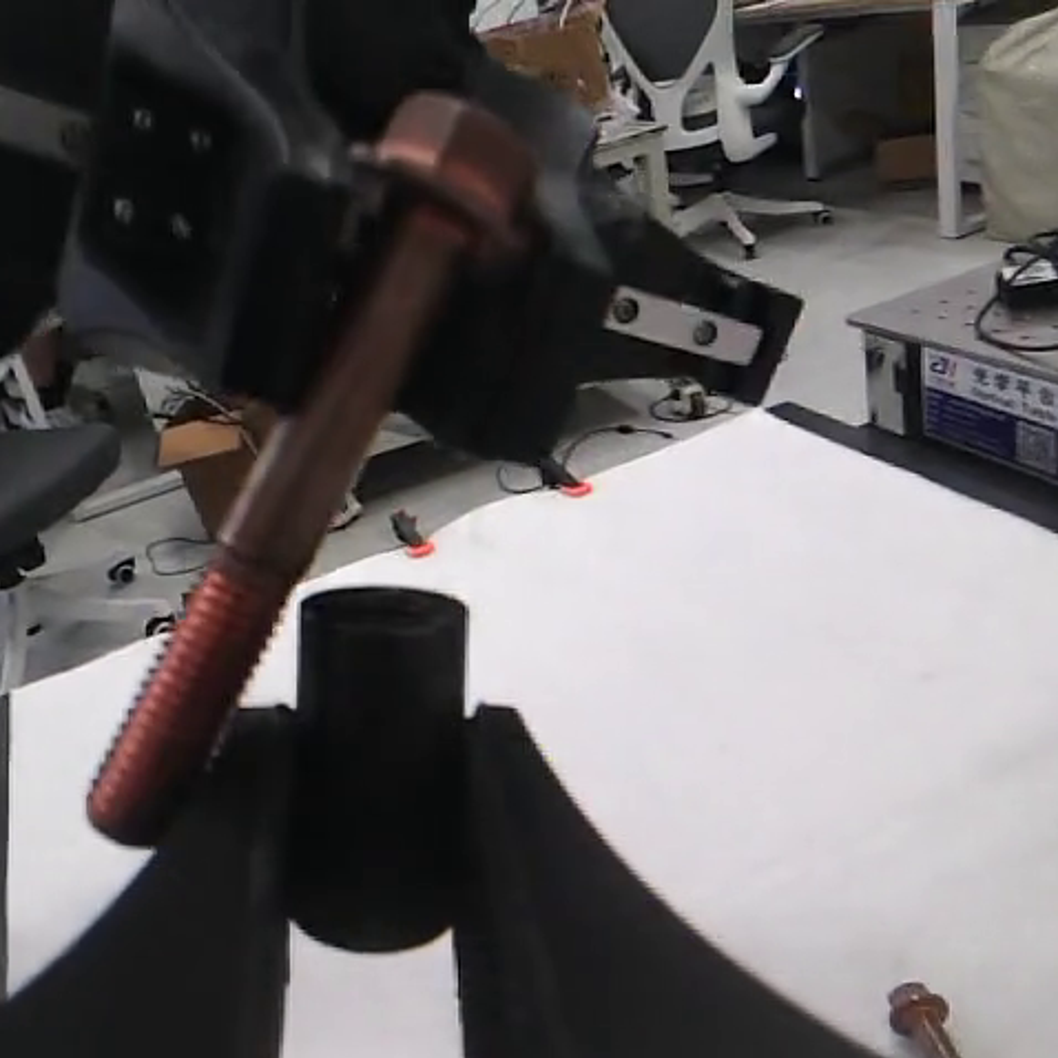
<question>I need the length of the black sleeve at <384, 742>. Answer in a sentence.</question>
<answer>The longest visible dimension of the black sleeve at <384, 742> is 3.7 cm.</answer>
